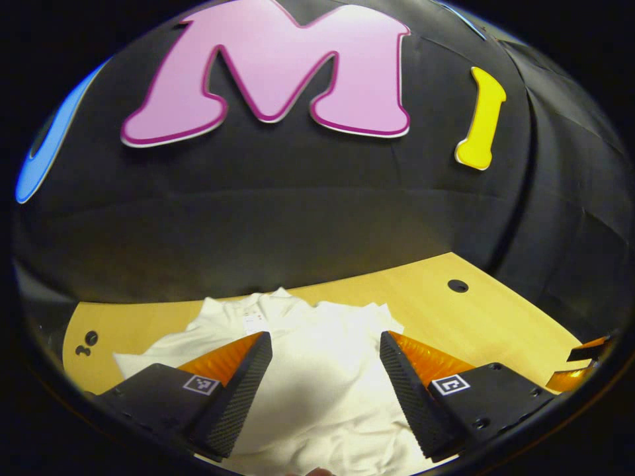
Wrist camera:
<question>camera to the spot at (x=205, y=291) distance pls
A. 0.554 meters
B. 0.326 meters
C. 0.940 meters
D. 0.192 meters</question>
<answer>B</answer>
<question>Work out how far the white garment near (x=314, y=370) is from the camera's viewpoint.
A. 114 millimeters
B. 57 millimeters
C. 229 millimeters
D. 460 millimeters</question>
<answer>C</answer>
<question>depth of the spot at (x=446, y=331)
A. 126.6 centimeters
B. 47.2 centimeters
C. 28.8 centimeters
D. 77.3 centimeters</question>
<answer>C</answer>
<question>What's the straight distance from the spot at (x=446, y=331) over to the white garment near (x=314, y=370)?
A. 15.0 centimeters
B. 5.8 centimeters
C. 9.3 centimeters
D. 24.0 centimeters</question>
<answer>D</answer>
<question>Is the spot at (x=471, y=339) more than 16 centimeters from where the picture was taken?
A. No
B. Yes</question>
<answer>B</answer>
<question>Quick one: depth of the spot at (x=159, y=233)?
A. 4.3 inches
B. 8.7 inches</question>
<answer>B</answer>
